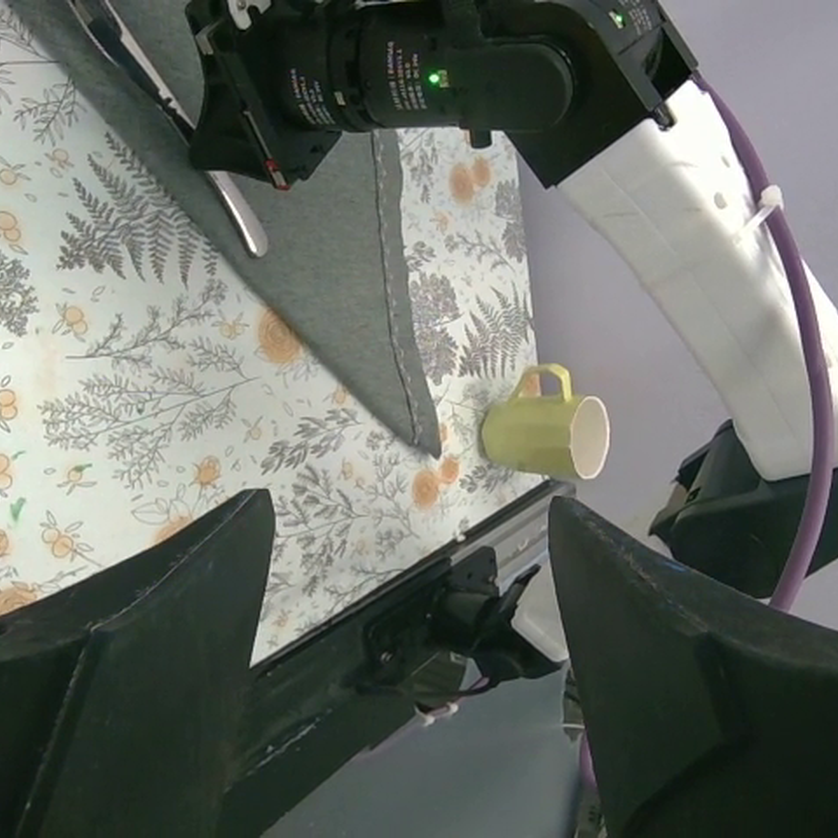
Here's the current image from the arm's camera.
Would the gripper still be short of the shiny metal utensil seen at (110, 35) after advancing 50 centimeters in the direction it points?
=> no
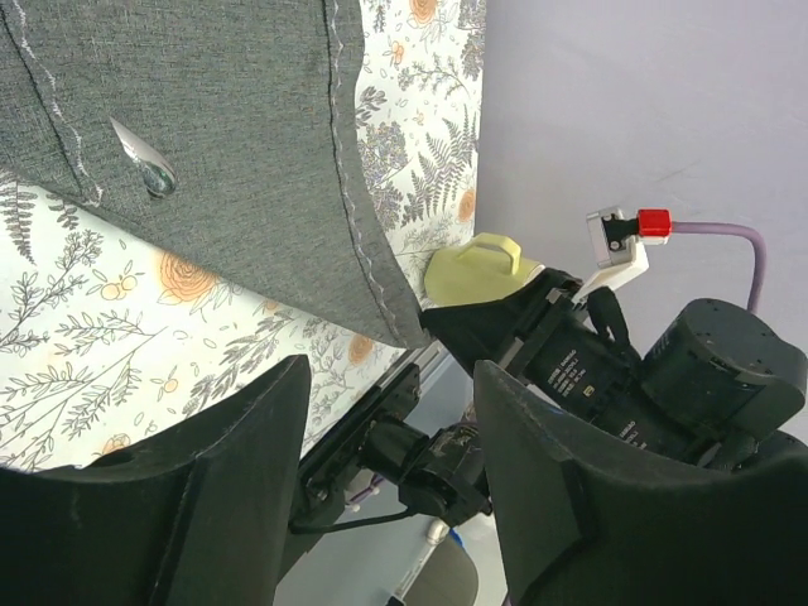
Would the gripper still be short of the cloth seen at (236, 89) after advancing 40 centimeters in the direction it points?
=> no
